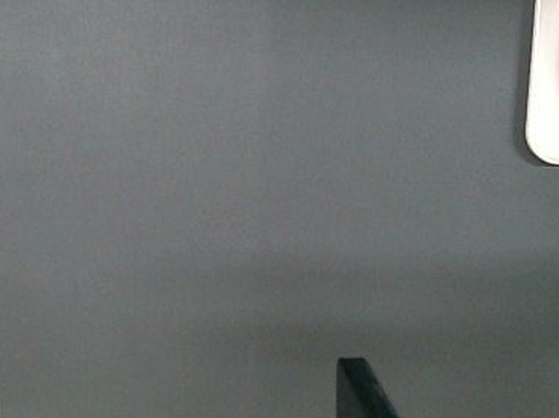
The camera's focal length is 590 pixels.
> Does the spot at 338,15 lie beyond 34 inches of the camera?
no
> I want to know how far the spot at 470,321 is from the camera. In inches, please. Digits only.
25.9
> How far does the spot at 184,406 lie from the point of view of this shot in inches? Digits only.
24.8
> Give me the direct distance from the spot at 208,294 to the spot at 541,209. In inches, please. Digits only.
14.1
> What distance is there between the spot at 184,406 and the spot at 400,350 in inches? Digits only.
9.4
